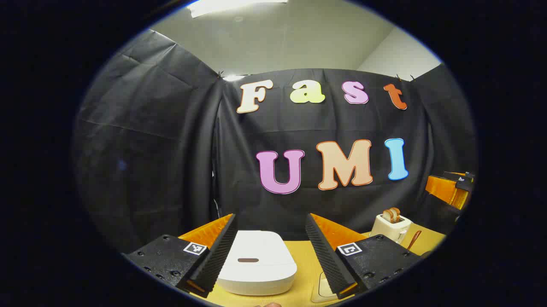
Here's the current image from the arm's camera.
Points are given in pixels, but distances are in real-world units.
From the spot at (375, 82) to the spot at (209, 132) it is 127.6 cm.
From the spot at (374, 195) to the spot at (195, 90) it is 129.1 cm.
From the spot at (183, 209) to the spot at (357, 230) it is 100.2 cm.
